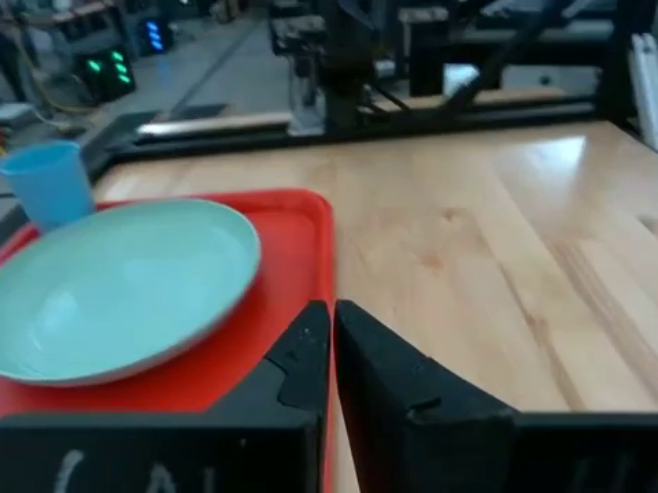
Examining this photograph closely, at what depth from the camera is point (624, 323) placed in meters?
0.33

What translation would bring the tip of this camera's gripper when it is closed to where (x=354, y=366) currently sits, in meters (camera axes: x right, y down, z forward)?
(0.004, 0.003, -0.023)

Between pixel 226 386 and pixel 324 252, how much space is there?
0.14 metres

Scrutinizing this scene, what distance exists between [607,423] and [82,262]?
1.553 ft

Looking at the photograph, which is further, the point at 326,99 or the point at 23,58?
the point at 23,58

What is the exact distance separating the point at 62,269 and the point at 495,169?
1.591ft

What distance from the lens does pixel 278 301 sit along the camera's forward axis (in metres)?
0.37

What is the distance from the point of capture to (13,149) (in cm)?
318.9

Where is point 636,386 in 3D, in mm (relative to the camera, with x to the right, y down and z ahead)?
(187, 86, 284)

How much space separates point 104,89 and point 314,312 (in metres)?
4.69

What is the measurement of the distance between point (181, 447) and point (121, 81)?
15.634ft

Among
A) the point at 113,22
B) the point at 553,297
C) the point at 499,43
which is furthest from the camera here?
the point at 113,22

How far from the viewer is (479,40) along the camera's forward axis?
0.82m

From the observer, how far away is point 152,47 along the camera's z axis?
4974 mm

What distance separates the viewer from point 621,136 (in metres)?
0.58

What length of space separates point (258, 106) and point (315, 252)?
301.8 cm

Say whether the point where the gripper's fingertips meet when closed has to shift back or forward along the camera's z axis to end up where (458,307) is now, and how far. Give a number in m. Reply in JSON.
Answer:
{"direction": "forward", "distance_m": 0.243}

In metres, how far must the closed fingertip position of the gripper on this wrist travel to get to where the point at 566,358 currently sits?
0.26

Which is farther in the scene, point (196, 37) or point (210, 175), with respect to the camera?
point (196, 37)

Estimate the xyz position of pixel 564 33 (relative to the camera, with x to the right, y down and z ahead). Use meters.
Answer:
(0.390, -0.355, 0.773)

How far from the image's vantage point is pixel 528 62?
81.2 cm

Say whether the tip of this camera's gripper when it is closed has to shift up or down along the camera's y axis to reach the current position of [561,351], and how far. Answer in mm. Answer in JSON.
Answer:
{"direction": "down", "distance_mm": 51}

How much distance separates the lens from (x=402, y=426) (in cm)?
6.3

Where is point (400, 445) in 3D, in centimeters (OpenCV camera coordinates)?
(1.0, 2.8, 6.4)

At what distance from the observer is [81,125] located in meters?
3.47

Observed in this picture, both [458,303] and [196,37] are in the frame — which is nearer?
[458,303]

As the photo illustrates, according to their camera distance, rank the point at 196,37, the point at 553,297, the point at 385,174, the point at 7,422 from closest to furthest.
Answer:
1. the point at 7,422
2. the point at 553,297
3. the point at 385,174
4. the point at 196,37
